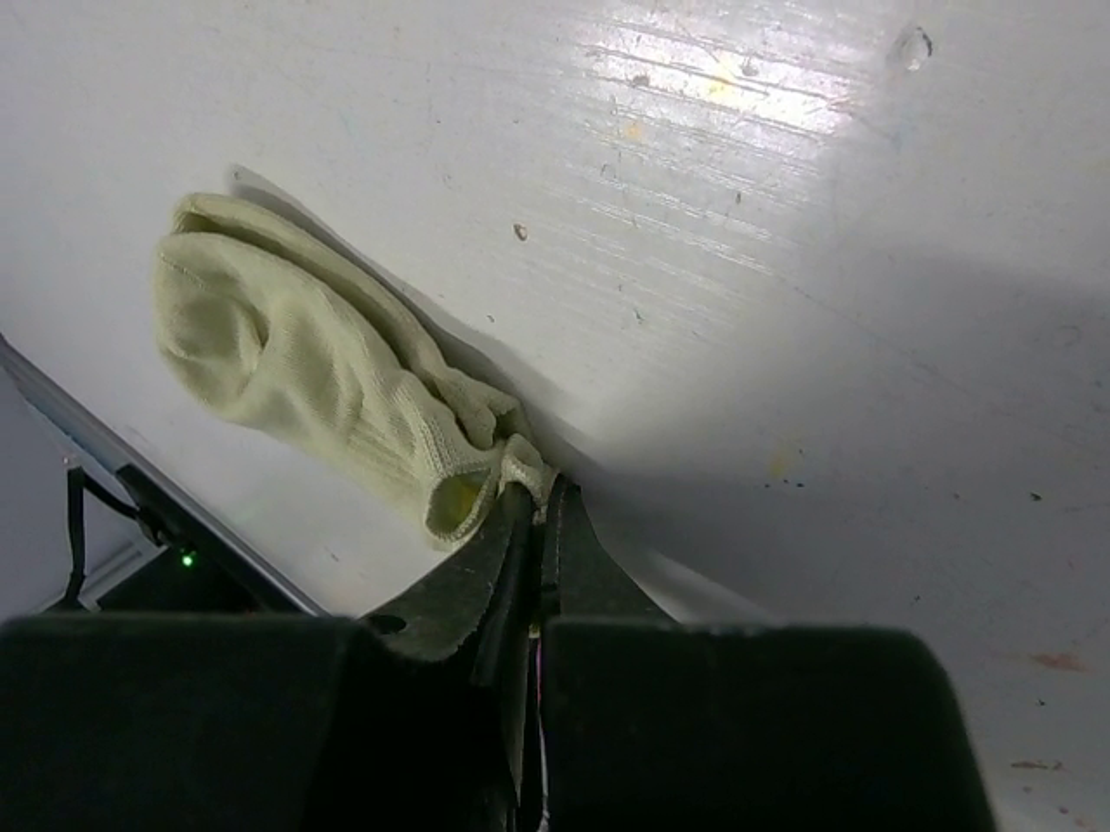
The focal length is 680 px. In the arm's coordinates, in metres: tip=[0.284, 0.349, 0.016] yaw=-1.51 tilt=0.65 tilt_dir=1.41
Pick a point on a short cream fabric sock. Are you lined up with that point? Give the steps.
Short cream fabric sock: at (280, 333)
Going straight down, the gripper lands at: (555, 486)
Error right in the picture ≈ -0.069 m
Error up in the picture ≈ 0.020 m
Picture right, in the arm's axes = (cos(yaw), sin(yaw)) = (cos(-1.51), sin(-1.51)) = (0.061, -0.998)
Picture up, in the arm's axes = (-sin(yaw), cos(yaw)) = (0.998, 0.061)
Move = error right * picture right + error up * picture up = -0.069 * (0.061, -0.998) + 0.020 * (0.998, 0.061) = (0.016, 0.070) m
Goal = tip + move = (0.284, 0.349) + (0.016, 0.070) = (0.300, 0.419) m
Distance to move = sqrt(0.016^2 + 0.070^2) = 0.072 m
Lined up (within 0.02 m)? 0.072 >= 0.02, so no
